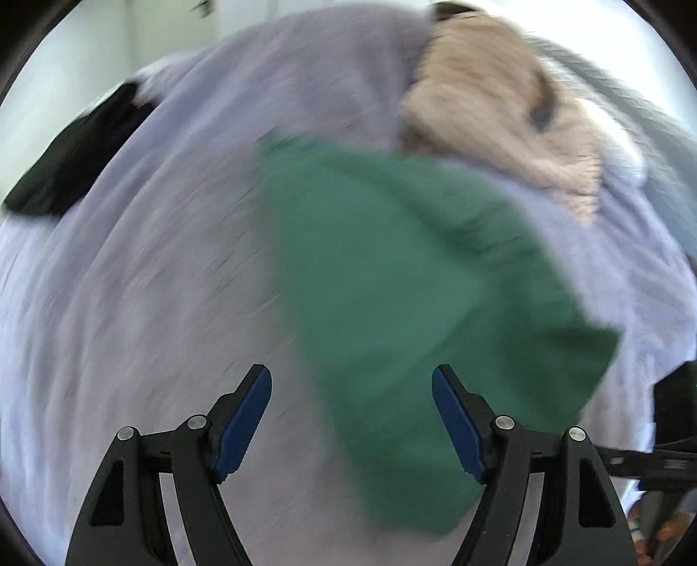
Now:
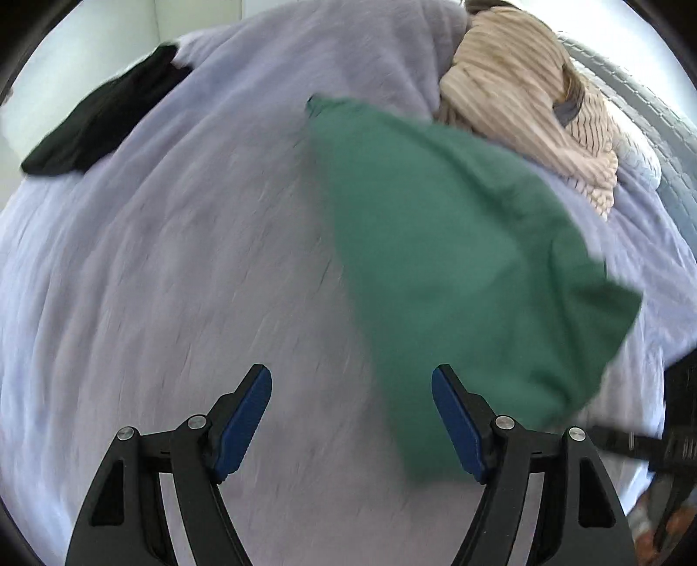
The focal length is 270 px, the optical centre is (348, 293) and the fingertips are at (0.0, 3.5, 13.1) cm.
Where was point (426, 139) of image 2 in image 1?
[384, 174]
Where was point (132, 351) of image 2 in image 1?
[113, 404]
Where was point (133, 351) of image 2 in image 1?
[114, 404]
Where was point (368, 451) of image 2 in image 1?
[330, 500]
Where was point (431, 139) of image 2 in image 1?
[388, 172]
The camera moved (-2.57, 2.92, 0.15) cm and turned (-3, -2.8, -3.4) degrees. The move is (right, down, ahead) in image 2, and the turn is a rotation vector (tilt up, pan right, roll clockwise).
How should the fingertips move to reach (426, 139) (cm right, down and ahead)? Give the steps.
In image 1: (384, 174)
Lens distortion: too large to triangulate
Depth by eye ≈ 22.3 cm
Right of the camera ≈ 7.6 cm
Down from the camera ≈ -14.9 cm
From the fingertips = (right, down, depth) − fingertips = (7.6, -14.9, 22.3) − (0.0, 3.5, 13.1) = (7.6, -18.4, 9.2) cm
Between the fingers? no
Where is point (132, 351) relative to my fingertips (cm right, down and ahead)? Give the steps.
In image 1: (113, 404)
Lens distortion: too large to triangulate
Depth by eye ≈ 16.1 cm
Right of the camera ≈ -17.2 cm
Down from the camera ≈ 4.6 cm
From the fingertips = (right, down, depth) − fingertips = (-17.2, 4.6, 16.1) − (0.0, 3.5, 13.1) = (-17.2, 1.1, 3.0) cm
Between the fingers? no
